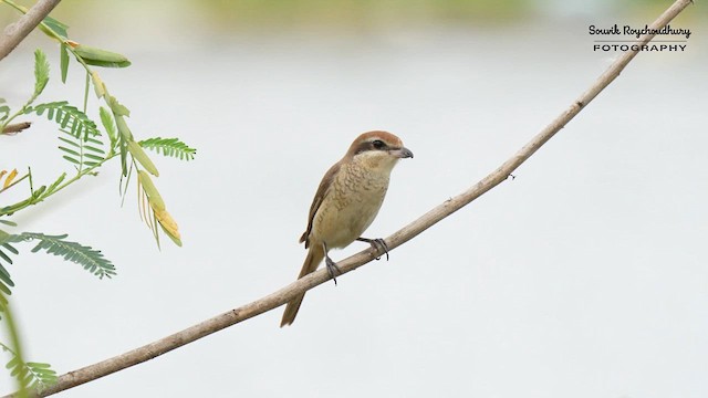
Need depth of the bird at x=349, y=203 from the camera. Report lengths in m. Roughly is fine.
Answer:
Approximately 1.16 m.
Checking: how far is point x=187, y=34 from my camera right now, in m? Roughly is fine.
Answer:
Close to 1.49 m.
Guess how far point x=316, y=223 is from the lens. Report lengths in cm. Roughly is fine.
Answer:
It's roughly 118 cm from the lens.
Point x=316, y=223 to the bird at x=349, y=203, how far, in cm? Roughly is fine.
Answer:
About 3 cm apart.
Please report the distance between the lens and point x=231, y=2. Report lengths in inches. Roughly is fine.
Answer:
The camera is 56 in from point x=231, y=2.
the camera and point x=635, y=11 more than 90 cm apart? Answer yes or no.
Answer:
Yes
